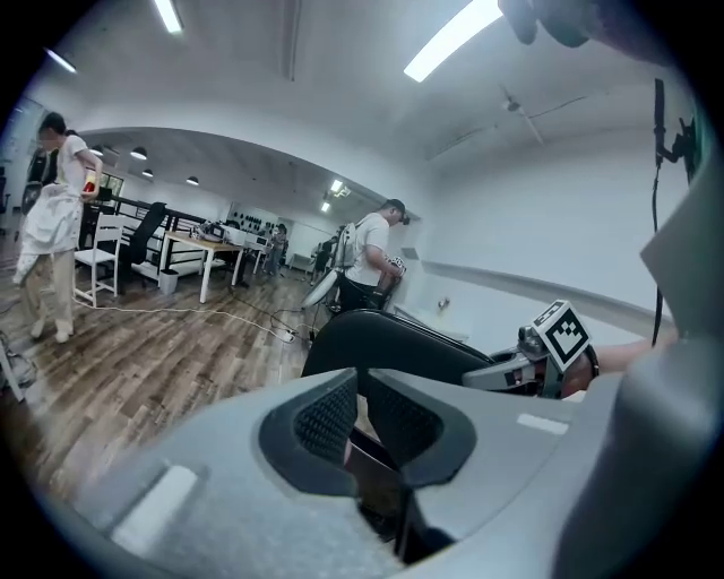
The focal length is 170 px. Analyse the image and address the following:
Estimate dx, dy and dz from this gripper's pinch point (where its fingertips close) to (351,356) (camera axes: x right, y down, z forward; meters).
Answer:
(-0.027, 0.073, 0.191)

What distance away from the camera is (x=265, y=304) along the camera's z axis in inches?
103.55

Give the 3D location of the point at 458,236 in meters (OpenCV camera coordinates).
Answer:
(1.365, -0.727, 2.156)

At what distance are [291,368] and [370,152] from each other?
3.037 m

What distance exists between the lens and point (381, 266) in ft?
4.542

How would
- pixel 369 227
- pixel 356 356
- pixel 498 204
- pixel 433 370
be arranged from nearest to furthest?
pixel 433 370 < pixel 356 356 < pixel 369 227 < pixel 498 204

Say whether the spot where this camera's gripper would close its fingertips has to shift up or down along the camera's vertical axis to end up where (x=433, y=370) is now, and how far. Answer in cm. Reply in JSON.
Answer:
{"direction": "down", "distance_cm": 7.6}

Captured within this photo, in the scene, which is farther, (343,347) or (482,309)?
(482,309)

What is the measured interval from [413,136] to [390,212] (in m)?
1.909

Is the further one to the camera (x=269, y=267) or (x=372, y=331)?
(x=269, y=267)

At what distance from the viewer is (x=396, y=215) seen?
160.5 cm

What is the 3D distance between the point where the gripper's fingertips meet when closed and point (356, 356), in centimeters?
20.0

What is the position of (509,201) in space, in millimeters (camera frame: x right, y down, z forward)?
(1733, -1017, 1496)

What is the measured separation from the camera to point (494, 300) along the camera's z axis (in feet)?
5.268

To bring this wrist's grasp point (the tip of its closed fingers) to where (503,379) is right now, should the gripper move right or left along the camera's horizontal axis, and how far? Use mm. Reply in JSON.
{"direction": "right", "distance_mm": 186}

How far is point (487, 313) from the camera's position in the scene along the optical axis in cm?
165.5

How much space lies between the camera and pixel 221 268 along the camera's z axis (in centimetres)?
338.0

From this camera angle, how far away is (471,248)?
1.933m

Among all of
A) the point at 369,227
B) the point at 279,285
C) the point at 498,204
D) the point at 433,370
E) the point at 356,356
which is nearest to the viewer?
the point at 433,370

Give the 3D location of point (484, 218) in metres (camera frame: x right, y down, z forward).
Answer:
(1.565, -0.888, 1.805)

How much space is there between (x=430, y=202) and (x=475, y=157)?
1.065m

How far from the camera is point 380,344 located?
28.6cm

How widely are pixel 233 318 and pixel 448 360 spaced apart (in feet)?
7.670

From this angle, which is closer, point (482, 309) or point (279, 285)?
point (482, 309)

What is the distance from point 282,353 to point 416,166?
3.384 metres

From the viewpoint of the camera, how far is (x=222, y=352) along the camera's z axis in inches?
47.61

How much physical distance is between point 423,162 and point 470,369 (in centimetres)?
339.9
